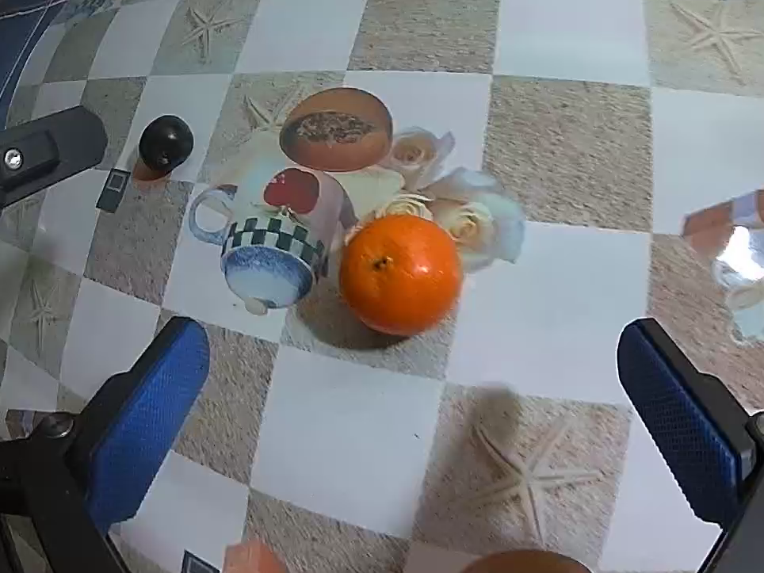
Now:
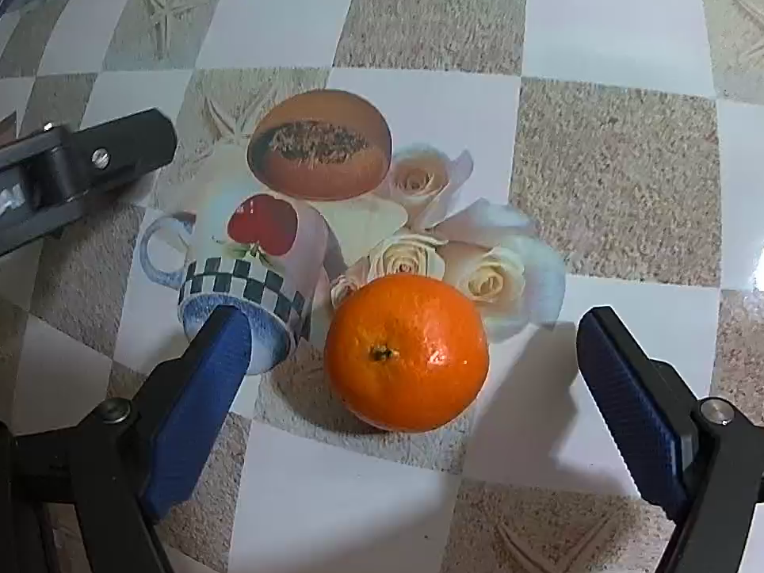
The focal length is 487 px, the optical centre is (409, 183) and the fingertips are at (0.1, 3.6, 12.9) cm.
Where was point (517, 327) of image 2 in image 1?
[487, 261]
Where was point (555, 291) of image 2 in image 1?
[517, 234]
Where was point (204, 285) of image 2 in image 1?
[243, 240]
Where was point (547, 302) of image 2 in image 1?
[510, 242]
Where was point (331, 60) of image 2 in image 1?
[346, 65]
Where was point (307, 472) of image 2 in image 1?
[321, 386]
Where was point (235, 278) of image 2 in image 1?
[269, 233]
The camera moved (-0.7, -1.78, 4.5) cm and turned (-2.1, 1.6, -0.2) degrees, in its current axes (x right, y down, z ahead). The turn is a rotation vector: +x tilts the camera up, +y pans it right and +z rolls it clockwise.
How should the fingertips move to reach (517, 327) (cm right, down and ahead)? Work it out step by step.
In image 1: (487, 261)
Lens distortion: small
Corrected for the turn = (487, 261) rotated by (2.1, -1.6, 0.2) degrees = (473, 243)
Parallax in y = 243 − 327 = -84 px
Pixels from centre = 243 − 183 = 60 px
Depth = (focal length × move down − pixels from centre × move ahead) ÷ parallax = (487 × (-1.78) − 60 × 4.5) ÷ (-84) = (-866.86 − 270) ÷ (-84) = -1136.86 ÷ (-84) = 13.5 cm
Right of the camera ≈ 3.2 cm
Down from the camera ≈ 4.2 cm
Offset = (right, down, depth) − fingertips = (3.2, 4.2, 13.5) − (0.1, 3.6, 12.9) = (3.1, 0.6, 0.6) cm
Is that point where the fingertips would close? maybe
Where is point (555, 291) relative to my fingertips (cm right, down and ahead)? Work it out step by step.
In image 1: (517, 234)
Lens distortion: small
Corrected for the turn = (517, 234) rotated by (2.1, -1.6, 0.2) degrees = (502, 216)
Parallax in y = 216 − 291 = -75 px
Pixels from centre = 216 − 183 = 33 px
Depth = (focal length × move down − pixels from centre × move ahead) ÷ parallax = (487 × (-1.78) − 33 × 4.5) ÷ (-75) = (-866.86 − 148.5) ÷ (-75) = -1015.36 ÷ (-75) = 13.5 cm
Right of the camera ≈ 4.3 cm
Down from the camera ≈ 3.2 cm
Offset = (right, down, depth) − fingertips = (4.3, 3.2, 13.5) − (0.1, 3.6, 12.9) = (4.2, -0.4, 0.6) cm
Is that point where the fingertips would close? maybe
